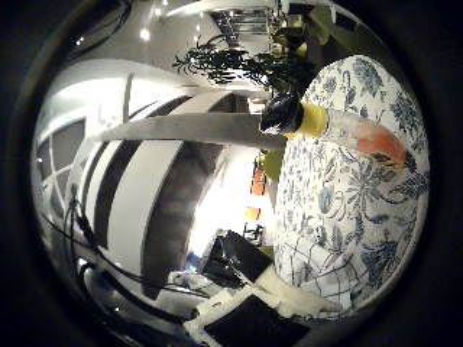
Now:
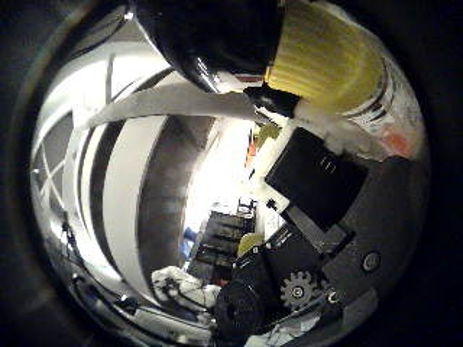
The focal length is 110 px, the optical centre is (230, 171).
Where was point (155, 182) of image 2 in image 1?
[167, 201]
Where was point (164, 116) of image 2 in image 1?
[179, 141]
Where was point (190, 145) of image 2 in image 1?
[200, 169]
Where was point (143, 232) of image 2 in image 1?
[149, 247]
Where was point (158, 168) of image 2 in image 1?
[171, 188]
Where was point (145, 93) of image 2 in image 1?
[162, 118]
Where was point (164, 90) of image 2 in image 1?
[180, 118]
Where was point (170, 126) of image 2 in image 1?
[184, 151]
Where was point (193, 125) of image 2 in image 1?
[204, 150]
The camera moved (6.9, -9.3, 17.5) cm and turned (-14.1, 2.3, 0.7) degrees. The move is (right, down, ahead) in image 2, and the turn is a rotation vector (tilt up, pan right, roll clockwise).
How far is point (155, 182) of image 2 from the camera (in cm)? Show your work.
Same point in image 1: (167, 201)
Lens distortion: too large to triangulate
Estimated depth ≈ 178.2 cm
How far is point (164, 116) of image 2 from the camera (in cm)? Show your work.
Same point in image 1: (179, 141)
Lens distortion: too large to triangulate
Estimated depth ≈ 170.9 cm
